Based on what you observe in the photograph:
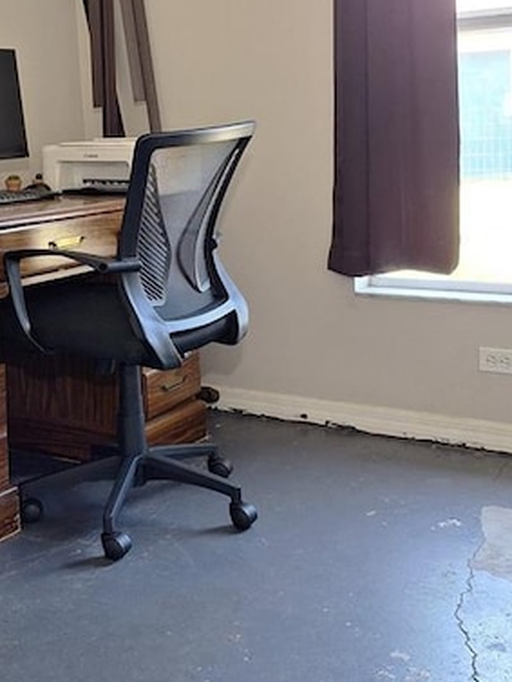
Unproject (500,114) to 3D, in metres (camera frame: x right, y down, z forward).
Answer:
(0.74, -0.69, 3.03)

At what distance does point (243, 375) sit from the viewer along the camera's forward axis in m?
3.61

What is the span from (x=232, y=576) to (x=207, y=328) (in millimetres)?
644

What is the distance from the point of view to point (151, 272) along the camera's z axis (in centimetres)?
247

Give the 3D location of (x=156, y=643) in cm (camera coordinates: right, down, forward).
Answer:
(-21, 62, 208)

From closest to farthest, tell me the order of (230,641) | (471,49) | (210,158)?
(230,641)
(210,158)
(471,49)

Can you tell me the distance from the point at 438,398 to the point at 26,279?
4.63 ft

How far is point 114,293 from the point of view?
97.1 inches

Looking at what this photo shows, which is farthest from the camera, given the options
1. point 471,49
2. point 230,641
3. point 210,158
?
point 471,49

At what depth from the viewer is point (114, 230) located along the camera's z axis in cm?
292

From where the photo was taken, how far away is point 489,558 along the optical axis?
2.42 meters

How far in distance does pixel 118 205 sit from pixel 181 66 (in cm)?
83

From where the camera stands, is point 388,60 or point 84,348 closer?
point 84,348

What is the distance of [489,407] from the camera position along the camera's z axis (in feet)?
10.4

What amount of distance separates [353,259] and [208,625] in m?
1.47

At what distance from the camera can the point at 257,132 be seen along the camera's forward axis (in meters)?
3.39

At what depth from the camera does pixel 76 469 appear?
2.78 metres

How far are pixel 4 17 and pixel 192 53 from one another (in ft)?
2.23

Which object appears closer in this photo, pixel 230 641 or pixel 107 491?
pixel 230 641

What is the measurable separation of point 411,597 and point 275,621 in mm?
311

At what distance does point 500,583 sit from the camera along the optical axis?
2299mm

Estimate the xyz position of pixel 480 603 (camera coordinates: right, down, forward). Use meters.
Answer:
(0.48, 0.56, 2.21)

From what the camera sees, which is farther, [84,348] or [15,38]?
[15,38]
